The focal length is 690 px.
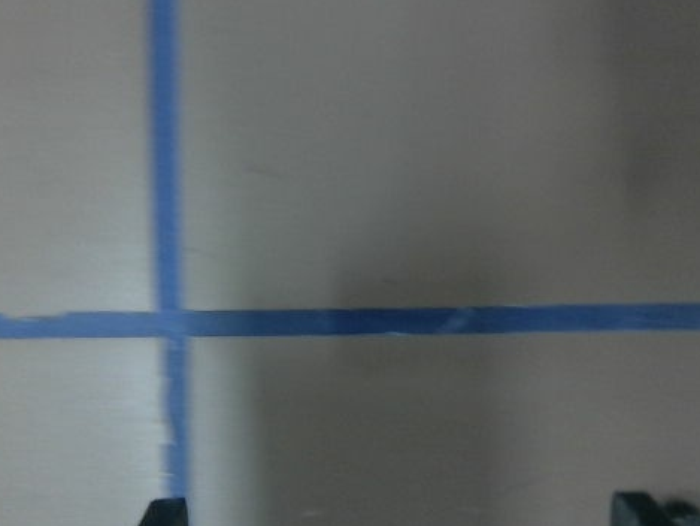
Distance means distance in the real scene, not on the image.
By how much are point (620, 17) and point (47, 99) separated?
195mm

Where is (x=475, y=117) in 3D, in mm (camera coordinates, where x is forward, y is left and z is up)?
(233, -42, 49)

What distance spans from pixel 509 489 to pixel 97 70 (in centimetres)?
20.8

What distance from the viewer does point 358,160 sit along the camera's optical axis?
0.237 m

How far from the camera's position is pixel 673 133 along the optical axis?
0.758 feet

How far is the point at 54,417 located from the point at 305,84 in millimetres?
153

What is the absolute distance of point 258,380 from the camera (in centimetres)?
25.0

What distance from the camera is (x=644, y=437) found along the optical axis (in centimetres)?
24.8

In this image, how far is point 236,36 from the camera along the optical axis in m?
0.232

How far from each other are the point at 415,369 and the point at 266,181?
8.5 cm

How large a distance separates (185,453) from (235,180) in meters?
0.103

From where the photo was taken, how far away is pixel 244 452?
0.835ft

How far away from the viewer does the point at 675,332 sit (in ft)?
0.792

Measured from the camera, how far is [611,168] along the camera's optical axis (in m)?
0.234

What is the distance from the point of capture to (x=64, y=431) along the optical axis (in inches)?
10.09

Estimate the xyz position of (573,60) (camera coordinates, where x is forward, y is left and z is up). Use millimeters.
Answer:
(229, -74, 67)

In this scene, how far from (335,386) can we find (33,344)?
0.365 ft

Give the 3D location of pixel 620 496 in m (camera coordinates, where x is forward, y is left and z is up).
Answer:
(0.142, -0.055, -0.048)
